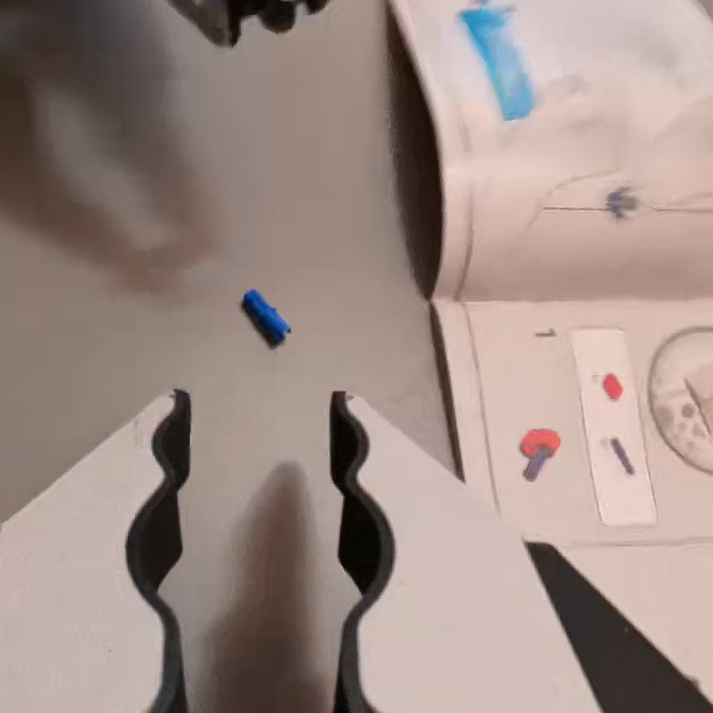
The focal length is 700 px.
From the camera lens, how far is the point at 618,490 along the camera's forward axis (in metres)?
0.193

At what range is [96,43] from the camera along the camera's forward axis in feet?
0.695

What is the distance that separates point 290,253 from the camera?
0.653 ft

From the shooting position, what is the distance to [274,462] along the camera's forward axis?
0.171 m

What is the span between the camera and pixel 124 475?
10.0cm

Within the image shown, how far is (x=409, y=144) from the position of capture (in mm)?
228

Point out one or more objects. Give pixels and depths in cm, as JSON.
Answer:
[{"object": "booklet", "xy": [628, 349], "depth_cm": 21.0}, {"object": "loose blue pin", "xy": [265, 317], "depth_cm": 18.2}]
